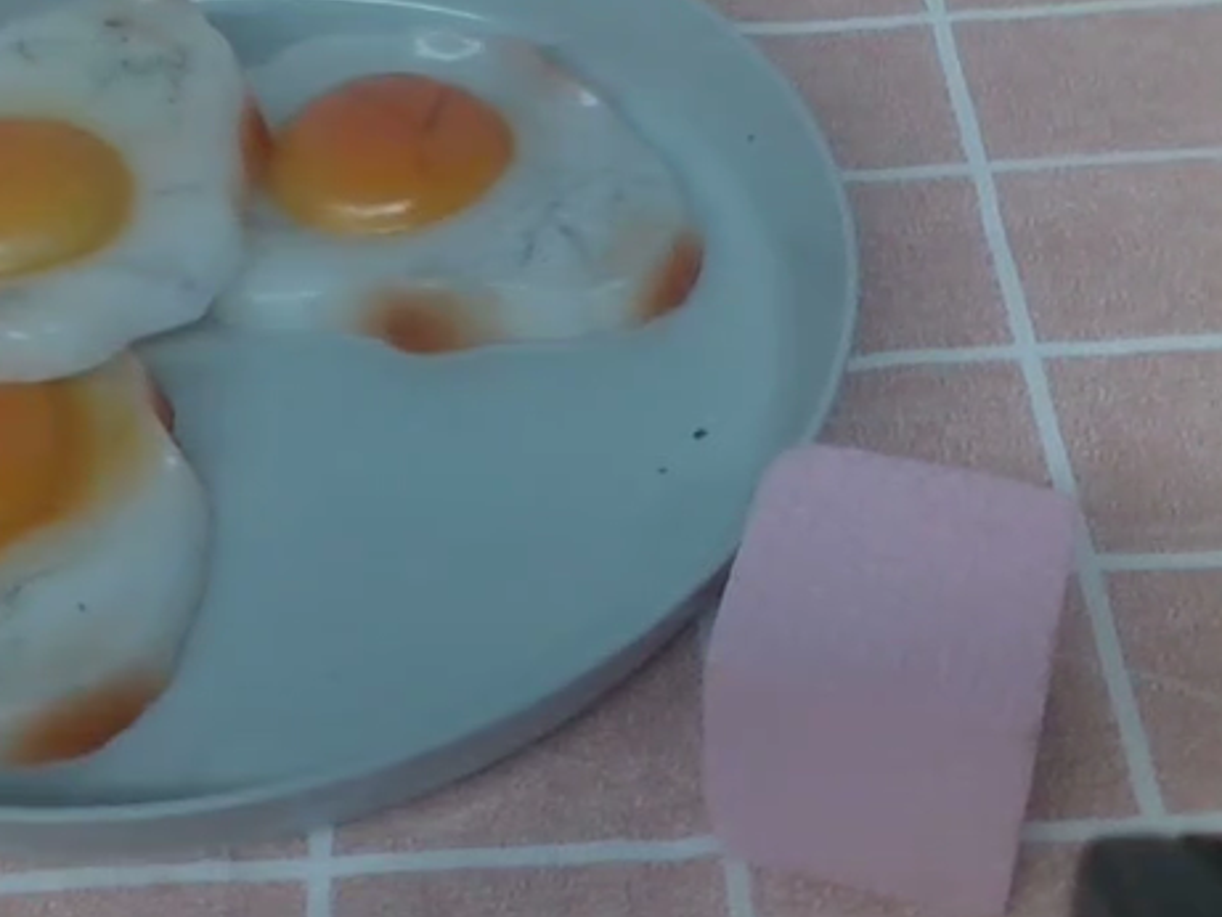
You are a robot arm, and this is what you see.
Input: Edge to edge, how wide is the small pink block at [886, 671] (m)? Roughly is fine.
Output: 0.04
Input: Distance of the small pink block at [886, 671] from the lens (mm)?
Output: 248
